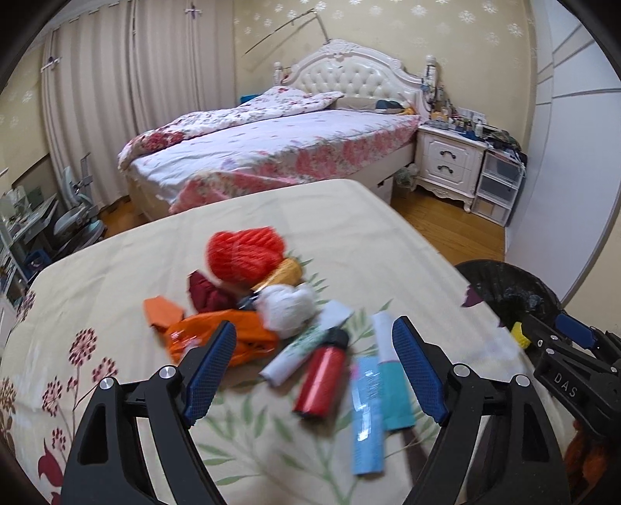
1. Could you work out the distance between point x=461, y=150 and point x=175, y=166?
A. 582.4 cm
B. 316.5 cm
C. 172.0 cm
C
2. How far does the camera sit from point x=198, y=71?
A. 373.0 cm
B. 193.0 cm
B
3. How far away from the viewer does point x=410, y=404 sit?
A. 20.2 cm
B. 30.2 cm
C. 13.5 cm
C
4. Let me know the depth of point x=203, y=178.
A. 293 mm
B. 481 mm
B
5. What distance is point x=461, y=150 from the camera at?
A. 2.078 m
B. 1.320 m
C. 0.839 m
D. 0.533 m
B
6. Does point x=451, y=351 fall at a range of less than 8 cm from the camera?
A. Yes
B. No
B
